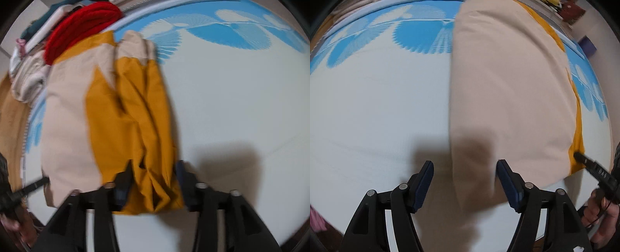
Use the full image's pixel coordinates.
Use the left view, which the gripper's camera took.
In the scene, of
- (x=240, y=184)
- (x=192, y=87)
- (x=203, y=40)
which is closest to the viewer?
(x=240, y=184)

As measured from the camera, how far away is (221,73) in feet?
0.508

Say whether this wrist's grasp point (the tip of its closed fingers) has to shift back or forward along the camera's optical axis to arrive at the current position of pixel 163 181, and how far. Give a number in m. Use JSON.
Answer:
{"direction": "back", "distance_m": 0.022}

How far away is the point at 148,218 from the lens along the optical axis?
0.129 metres

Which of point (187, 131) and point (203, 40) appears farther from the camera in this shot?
point (203, 40)

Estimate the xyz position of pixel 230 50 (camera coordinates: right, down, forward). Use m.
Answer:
(0.150, -0.160, 0.160)

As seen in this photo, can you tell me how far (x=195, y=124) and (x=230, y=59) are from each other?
15.0cm

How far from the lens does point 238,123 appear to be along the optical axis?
128 mm

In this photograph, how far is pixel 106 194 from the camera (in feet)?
0.214

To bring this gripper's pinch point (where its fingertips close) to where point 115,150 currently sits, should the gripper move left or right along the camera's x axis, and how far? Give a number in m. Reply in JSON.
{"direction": "left", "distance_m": 0.043}

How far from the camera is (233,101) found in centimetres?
13.7

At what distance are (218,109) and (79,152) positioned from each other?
18.9 cm

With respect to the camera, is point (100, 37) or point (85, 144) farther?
point (100, 37)

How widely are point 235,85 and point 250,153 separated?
10.3 cm

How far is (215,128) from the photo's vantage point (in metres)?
0.137

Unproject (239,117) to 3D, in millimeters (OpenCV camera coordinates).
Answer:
(111, -18, 128)

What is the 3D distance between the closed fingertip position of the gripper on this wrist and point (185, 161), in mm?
37

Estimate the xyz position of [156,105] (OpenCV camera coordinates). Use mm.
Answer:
(1, -32, 143)

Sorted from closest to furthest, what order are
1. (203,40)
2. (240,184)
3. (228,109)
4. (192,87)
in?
1. (240,184)
2. (228,109)
3. (192,87)
4. (203,40)

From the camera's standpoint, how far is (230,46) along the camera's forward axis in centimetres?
16.3

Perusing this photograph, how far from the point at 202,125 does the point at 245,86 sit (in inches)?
3.90

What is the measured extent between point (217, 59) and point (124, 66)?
162mm

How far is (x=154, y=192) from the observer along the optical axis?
0.330ft

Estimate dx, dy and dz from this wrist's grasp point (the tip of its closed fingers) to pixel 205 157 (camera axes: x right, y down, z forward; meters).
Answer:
(0.059, -0.005, 0.002)

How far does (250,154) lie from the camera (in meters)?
0.111

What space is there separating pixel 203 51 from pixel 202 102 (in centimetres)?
12.0

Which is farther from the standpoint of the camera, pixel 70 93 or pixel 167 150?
pixel 70 93
